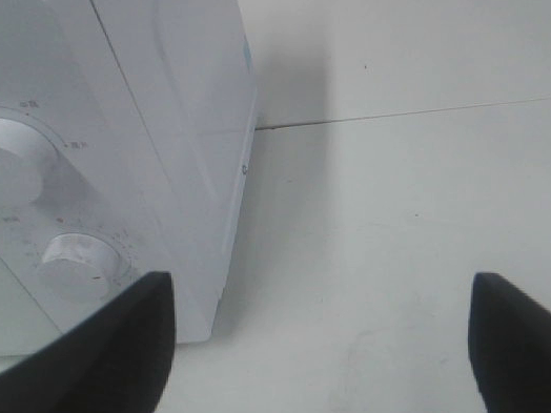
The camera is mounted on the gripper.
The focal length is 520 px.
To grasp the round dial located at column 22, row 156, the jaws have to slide left.
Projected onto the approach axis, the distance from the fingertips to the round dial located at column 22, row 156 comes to 11.2 cm.
